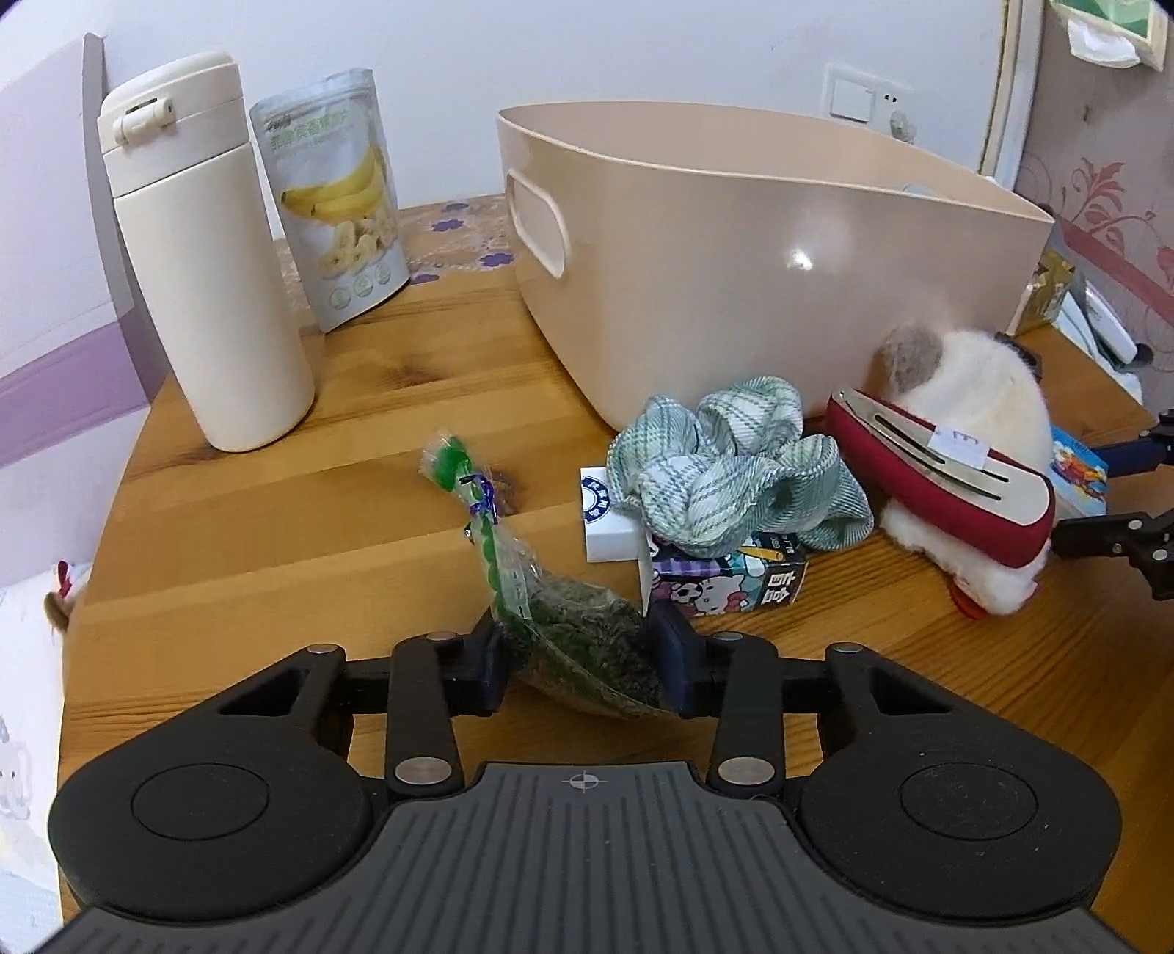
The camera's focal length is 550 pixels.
1. Keeping the grey-green scrunchie where it is, which way must the white bottle be moved to reach it, right or left?
right
2. Going by the photo, to move the white bottle to where the beige plastic bin at (695,249) is, would you go right or left?
right
3. Is the grey-green scrunchie wider than what fits between fingers that open to 0.055 m? Return a boolean.
True
4. What depth direction, closer to the camera or farther from it, takes the beige plastic bin at (695,249) to the banana chips pouch?
farther
5. Keeping the white bottle where it is, which way must the white fluffy toy be moved to reach it, right or left?
left
6. If the robot picked up the grey-green scrunchie, which horizontal direction would it need to carry it to reach the banana chips pouch?
left
7. Which direction on screen, down or up, brings the grey-green scrunchie to the banana chips pouch?
up
